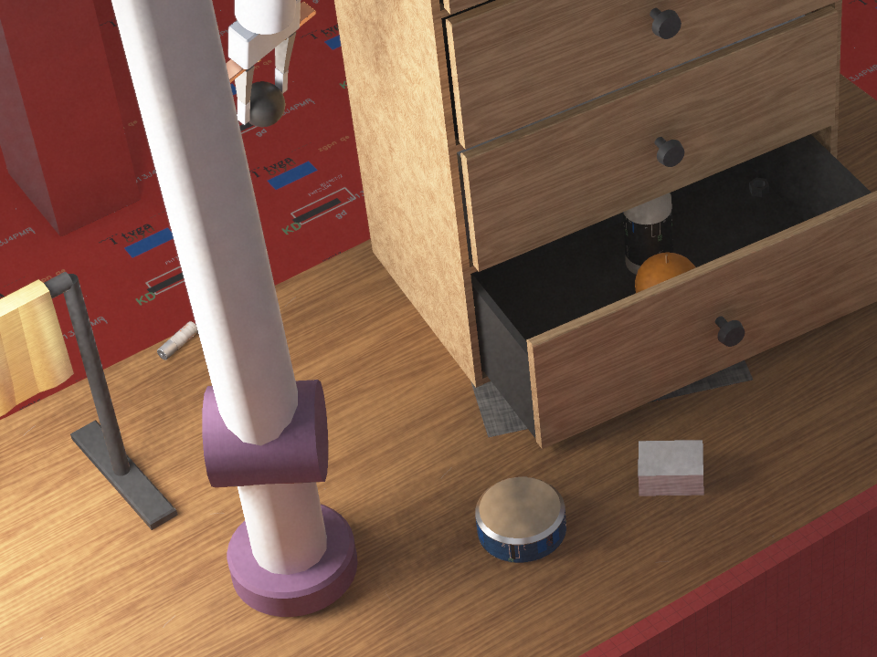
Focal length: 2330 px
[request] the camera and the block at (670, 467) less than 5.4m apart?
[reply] yes
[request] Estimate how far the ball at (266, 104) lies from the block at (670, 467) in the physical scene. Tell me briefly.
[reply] The vector from the block at (670, 467) to the ball at (266, 104) has a length of 0.52m.
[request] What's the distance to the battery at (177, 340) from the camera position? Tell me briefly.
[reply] The battery at (177, 340) has a depth from the camera of 2.44m.
